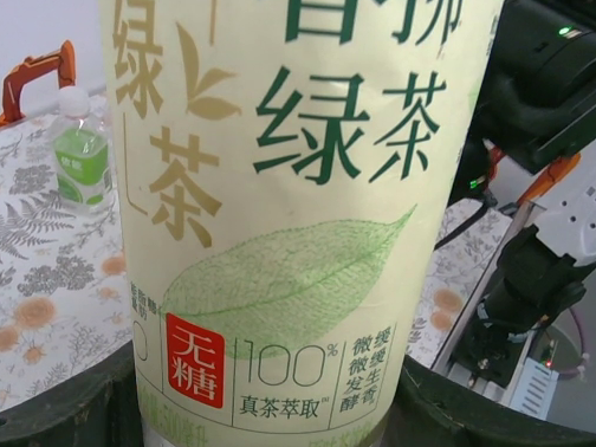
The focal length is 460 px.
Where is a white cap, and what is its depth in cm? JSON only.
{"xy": [72, 97], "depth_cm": 51.4}
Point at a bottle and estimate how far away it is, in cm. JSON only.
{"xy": [78, 133], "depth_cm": 53.5}
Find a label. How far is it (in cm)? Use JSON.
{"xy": [291, 127], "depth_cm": 5.8}
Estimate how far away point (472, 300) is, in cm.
61.9
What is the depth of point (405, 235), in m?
0.071
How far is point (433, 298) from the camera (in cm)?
61.1
